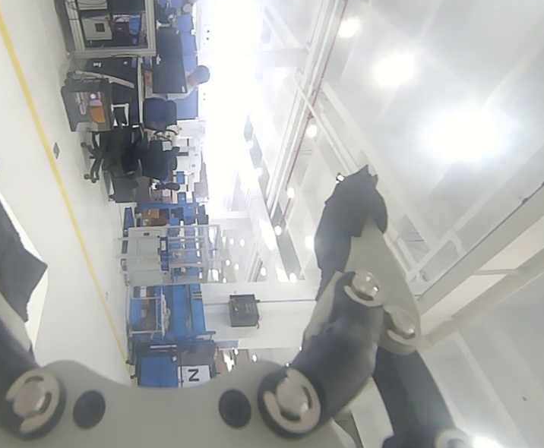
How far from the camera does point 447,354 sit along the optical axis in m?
5.576

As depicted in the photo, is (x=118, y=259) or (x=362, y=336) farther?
(x=118, y=259)

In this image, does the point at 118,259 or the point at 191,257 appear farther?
the point at 191,257

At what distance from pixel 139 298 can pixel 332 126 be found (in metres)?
4.470

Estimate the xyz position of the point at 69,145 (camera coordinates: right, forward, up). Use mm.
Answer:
(-1939, 2820, 740)

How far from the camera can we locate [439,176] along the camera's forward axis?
4.914m

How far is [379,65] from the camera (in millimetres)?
5166

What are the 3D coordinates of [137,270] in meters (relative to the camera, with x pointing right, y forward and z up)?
(-2.300, 5.568, -0.807)

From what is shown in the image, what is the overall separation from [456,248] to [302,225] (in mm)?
2719

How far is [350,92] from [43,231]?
506.7 centimetres

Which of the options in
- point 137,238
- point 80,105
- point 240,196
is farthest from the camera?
point 240,196

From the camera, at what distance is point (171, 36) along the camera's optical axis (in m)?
3.293

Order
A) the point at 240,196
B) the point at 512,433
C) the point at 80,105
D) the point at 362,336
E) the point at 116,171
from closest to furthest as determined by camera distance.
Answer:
1. the point at 362,336
2. the point at 80,105
3. the point at 116,171
4. the point at 512,433
5. the point at 240,196

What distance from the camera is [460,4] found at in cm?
409.1

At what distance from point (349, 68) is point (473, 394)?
4.551m

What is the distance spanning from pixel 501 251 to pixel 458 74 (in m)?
1.929

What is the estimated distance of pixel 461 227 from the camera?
4.888 metres

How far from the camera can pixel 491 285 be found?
16.412 ft

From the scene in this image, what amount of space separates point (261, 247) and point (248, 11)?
15.138ft

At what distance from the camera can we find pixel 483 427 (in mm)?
5201

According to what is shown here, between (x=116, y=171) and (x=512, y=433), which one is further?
(x=512, y=433)

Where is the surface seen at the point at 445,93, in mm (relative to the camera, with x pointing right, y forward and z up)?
(1916, 4506, 1572)

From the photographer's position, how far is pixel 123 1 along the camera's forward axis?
266.0cm
